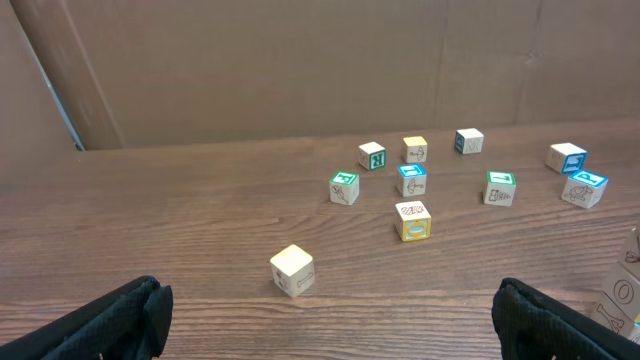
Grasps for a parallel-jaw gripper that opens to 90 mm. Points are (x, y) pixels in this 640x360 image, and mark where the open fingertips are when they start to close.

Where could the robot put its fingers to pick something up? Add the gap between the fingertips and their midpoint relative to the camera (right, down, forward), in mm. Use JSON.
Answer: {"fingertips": [[262, 272], [326, 286]], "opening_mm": 67, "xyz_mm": [-27, 93, 310]}

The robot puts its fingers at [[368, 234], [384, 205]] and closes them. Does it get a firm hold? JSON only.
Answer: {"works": false, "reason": "misses"}

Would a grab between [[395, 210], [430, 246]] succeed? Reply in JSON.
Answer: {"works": true}

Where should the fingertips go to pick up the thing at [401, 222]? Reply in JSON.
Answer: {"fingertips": [[387, 230], [433, 223]]}

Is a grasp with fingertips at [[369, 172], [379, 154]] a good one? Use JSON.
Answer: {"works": true}

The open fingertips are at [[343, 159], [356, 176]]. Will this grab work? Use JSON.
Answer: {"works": false, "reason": "misses"}

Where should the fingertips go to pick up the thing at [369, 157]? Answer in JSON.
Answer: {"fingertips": [[356, 156], [371, 172]]}

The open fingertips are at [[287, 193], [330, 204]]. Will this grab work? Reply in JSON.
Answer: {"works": false, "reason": "misses"}

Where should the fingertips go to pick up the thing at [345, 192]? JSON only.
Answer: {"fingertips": [[326, 190], [363, 197]]}

